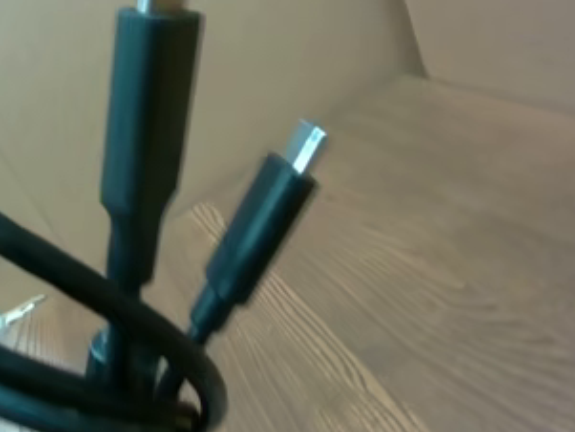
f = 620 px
nearer of the point at (461, 142) and the point at (438, 337) = point at (438, 337)
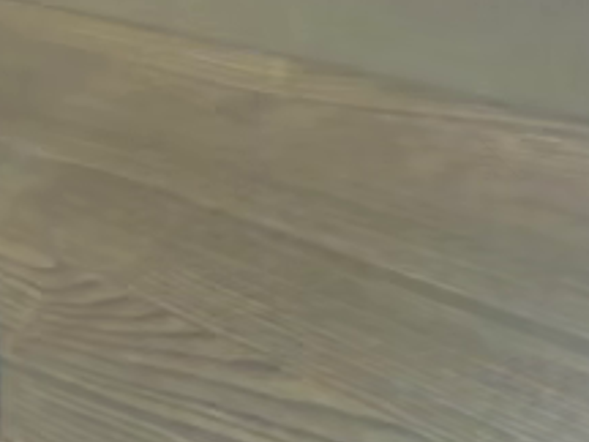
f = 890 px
nearer of the point at (451, 159) and the point at (445, 356) = point at (445, 356)
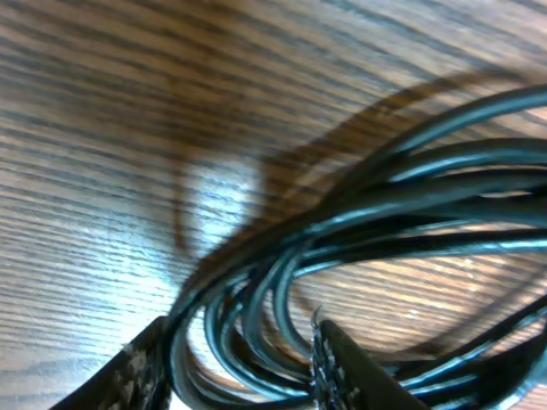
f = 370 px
nearer of the point at (283, 190) and the point at (65, 43) = point at (65, 43)
